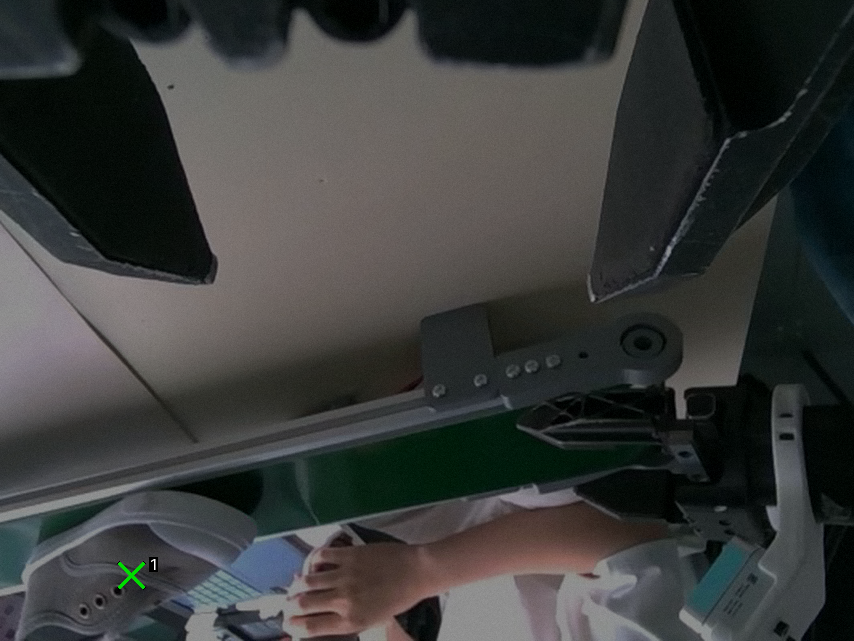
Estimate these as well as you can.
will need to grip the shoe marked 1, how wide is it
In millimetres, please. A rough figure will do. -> roughly 58 millimeters
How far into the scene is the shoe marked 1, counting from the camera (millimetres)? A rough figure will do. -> roughly 329 millimeters
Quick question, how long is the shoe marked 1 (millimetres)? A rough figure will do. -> roughly 130 millimeters
